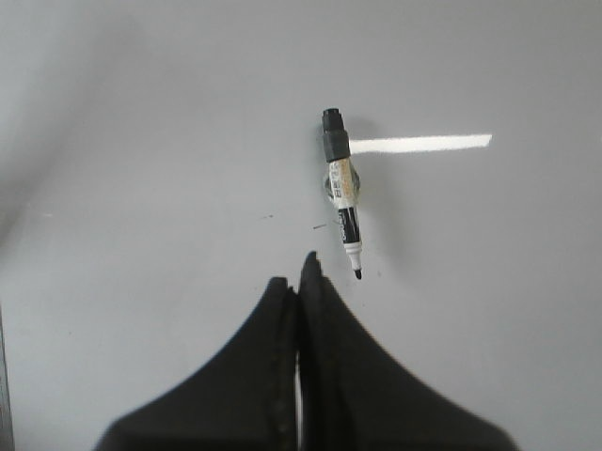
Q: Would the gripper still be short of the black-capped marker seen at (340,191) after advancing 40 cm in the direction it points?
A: No.
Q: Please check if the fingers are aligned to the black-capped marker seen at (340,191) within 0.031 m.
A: No.
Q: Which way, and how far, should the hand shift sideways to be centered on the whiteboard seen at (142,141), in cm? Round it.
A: 13 cm to the left.
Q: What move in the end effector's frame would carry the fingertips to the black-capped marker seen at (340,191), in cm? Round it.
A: 3 cm to the right, 4 cm down and 24 cm forward.
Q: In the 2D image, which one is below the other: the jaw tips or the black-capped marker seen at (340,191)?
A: The jaw tips.
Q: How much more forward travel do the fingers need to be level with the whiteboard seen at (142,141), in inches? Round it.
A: 11 in.
